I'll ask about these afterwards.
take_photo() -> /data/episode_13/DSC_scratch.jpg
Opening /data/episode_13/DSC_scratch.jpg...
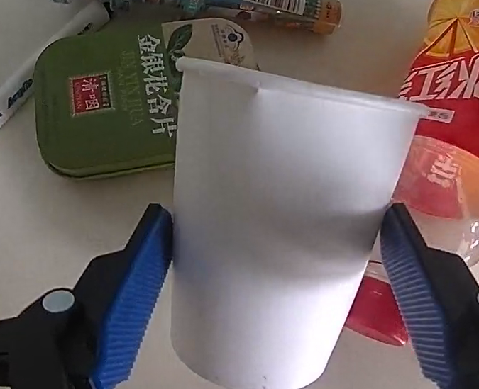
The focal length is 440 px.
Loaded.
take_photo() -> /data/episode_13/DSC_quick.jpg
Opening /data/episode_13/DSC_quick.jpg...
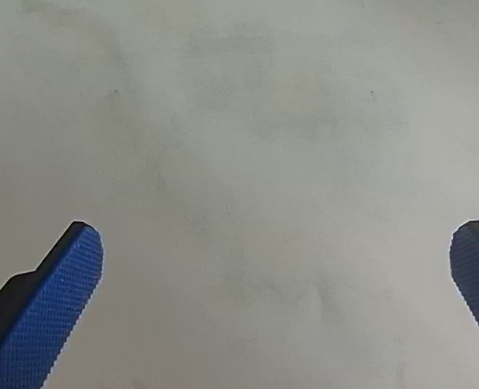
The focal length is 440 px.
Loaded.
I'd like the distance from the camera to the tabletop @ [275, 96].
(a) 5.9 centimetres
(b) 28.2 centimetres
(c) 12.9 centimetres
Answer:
b
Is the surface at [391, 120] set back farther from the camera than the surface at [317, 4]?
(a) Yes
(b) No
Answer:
b
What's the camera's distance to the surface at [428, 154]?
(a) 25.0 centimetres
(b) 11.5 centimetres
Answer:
a
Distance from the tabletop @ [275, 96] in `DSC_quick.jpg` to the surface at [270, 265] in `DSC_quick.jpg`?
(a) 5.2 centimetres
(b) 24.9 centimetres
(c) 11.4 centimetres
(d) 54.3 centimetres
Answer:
c
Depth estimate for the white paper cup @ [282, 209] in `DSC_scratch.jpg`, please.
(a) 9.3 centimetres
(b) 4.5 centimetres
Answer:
a
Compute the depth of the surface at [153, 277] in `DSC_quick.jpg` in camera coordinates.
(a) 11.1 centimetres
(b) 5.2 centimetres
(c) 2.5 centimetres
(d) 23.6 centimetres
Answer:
d
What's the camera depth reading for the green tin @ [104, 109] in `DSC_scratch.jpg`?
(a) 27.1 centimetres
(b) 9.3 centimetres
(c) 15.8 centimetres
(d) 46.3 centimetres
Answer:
c
